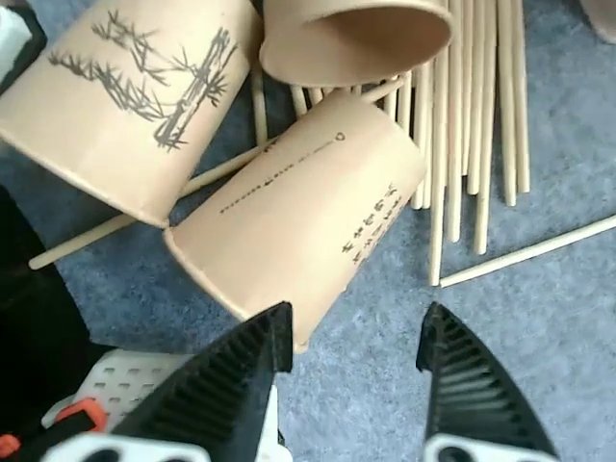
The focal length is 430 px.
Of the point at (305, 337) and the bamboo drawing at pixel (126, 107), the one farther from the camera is the point at (305, 337).
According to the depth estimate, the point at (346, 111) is 16.0 centimeters from the camera.
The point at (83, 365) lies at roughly 21.2 centimeters from the camera.
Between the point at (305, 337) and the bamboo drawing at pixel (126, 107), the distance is 10.0 centimeters.
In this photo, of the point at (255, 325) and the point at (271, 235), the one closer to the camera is the point at (255, 325).
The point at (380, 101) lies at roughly 21.0 centimeters from the camera.
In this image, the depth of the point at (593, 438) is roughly 25.7 centimeters.
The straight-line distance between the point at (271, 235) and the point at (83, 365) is 13.4 centimeters.
